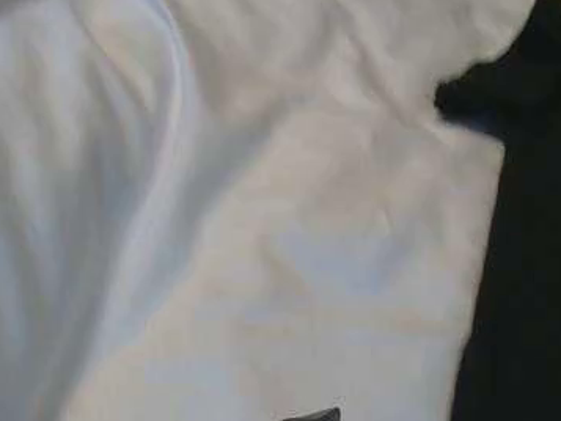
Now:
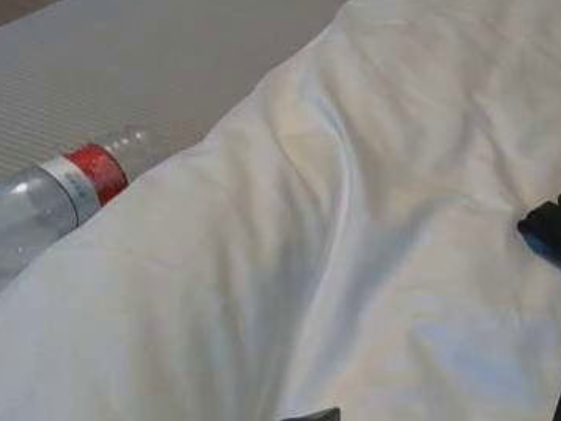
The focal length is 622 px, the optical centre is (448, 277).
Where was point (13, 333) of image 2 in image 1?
out of view
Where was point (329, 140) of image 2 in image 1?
[155, 31]
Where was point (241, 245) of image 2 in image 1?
[29, 142]
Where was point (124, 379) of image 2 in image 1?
out of view
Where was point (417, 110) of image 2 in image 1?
[266, 5]
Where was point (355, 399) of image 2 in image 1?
[193, 319]
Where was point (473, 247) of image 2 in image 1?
[335, 148]
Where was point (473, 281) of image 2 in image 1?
[335, 183]
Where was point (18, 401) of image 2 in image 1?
out of view
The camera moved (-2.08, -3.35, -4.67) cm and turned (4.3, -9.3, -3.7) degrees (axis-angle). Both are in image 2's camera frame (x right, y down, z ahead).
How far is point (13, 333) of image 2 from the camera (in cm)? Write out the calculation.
In image 1: out of view, so can't triangulate
Depth ~ 28.3 cm
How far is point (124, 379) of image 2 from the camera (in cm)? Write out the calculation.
In image 1: out of view, so can't triangulate
Depth ~ 27.9 cm
